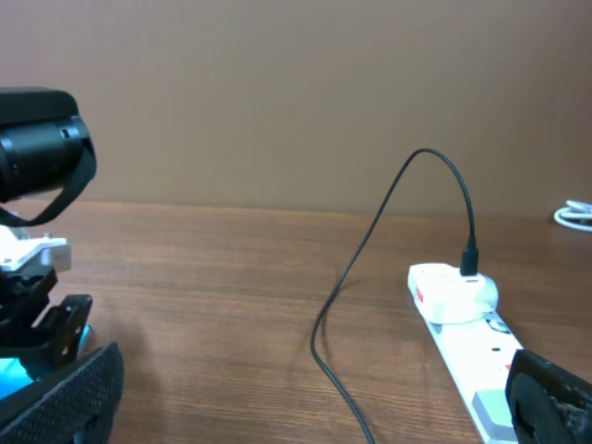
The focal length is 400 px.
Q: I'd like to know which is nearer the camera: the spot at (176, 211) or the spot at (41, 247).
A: the spot at (41, 247)
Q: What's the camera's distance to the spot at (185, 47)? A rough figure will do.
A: 0.57m
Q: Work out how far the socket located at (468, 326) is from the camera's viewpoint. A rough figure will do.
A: 0.34m
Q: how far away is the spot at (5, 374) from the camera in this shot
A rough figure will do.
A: 0.31m
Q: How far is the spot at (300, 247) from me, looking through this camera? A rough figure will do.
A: 0.54m
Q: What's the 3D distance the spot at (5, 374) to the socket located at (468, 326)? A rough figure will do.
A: 0.37m
